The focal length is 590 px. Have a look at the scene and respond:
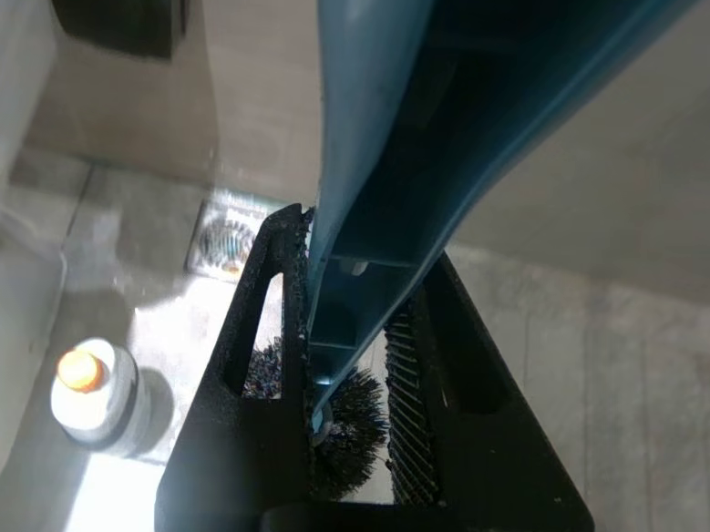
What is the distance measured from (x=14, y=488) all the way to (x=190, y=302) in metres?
0.292

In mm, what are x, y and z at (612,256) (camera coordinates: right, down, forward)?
(325, -13, 788)

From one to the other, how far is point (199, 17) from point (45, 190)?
40.8 cm

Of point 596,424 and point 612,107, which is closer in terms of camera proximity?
point 612,107

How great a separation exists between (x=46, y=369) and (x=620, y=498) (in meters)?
0.713

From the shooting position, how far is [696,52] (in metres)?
0.475

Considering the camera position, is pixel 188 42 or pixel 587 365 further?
pixel 587 365

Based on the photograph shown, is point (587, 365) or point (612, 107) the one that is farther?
point (587, 365)

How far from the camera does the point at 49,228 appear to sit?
73.7 centimetres

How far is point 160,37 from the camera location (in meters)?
0.465

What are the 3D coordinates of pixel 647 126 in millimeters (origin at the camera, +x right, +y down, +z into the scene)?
(261, -127, 556)

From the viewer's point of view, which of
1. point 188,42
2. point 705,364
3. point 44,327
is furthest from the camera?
point 705,364

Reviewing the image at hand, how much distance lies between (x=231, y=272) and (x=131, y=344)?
15.9cm

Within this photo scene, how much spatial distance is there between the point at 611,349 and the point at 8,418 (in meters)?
0.760

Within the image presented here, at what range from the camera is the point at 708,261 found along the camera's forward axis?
2.510 feet

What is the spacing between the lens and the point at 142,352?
2.310 ft

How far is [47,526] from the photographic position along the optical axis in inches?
24.17

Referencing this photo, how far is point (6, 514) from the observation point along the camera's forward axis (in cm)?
61.0

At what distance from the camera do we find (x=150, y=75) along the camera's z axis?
0.573 metres

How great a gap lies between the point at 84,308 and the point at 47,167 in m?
0.222

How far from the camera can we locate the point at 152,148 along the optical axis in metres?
0.709

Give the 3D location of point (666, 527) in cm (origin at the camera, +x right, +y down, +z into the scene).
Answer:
(36.8, 31.3, 74.4)

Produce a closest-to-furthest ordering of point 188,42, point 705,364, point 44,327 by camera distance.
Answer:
point 188,42 → point 44,327 → point 705,364
